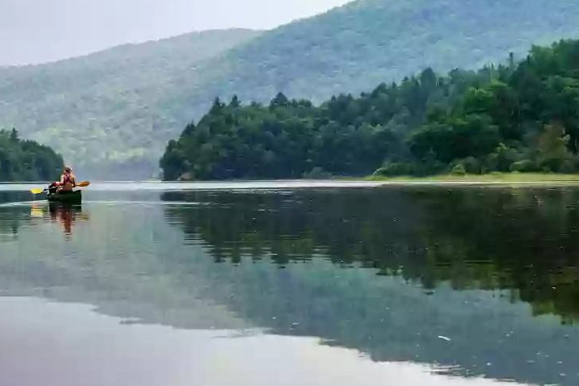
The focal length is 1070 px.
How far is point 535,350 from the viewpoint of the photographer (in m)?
14.8

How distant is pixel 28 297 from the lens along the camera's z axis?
2111 centimetres

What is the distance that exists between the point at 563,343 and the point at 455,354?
1.75 metres

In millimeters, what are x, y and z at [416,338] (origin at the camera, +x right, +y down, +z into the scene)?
(1861, 2133, 15720)

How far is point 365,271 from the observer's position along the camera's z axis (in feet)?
80.7

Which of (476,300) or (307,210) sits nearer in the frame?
(476,300)

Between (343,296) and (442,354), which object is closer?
(442,354)

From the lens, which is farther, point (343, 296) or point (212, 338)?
point (343, 296)

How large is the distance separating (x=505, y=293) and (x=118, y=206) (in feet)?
155

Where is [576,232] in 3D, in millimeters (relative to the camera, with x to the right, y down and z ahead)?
(9311, 1268, 34923)

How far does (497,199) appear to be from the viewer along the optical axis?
65200 mm

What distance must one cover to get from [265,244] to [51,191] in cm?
3924

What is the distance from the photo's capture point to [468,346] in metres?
15.1

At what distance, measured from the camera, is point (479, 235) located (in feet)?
115

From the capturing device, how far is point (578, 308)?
60.0ft

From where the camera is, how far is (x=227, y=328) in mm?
16893

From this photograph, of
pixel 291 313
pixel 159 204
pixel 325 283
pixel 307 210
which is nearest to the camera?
pixel 291 313

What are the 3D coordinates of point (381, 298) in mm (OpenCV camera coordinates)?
(1707, 1965, 19989)

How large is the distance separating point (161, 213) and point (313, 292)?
33.9 m

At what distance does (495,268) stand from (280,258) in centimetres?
605

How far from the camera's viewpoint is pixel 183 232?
3899cm

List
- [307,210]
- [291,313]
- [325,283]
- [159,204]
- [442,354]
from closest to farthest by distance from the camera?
[442,354] < [291,313] < [325,283] < [307,210] < [159,204]

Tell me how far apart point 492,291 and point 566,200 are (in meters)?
42.2
